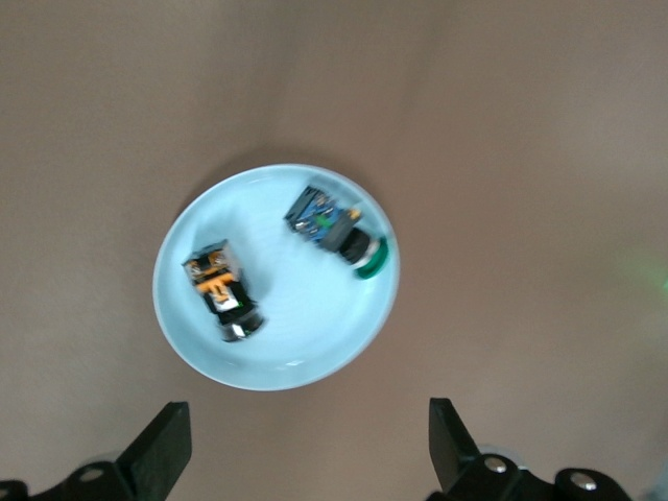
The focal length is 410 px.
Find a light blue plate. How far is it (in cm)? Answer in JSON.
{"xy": [326, 313], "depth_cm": 34.8}
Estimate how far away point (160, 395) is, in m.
0.325
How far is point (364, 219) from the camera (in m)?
0.318
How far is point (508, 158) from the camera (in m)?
0.355
